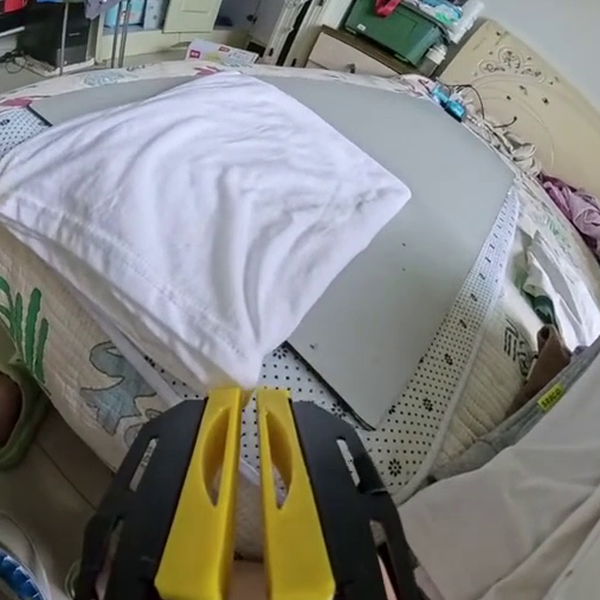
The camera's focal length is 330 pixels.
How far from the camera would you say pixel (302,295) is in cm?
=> 23.3
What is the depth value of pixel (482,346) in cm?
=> 36.4
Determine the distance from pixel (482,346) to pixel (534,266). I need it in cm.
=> 32.3
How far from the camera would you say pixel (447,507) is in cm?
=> 17.9
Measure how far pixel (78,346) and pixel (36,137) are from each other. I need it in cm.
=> 19.6
